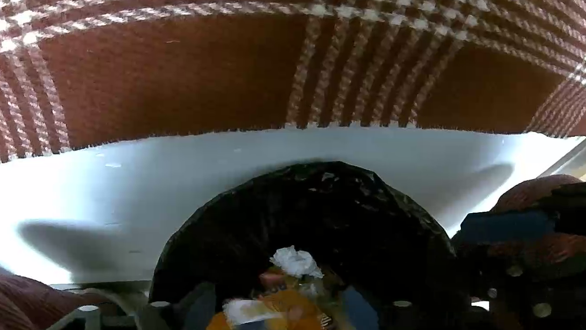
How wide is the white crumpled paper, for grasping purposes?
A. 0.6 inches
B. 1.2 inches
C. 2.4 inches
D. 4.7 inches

B.

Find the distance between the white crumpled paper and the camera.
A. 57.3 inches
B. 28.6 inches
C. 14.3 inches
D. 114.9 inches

C.

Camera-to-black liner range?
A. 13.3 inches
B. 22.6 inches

A.

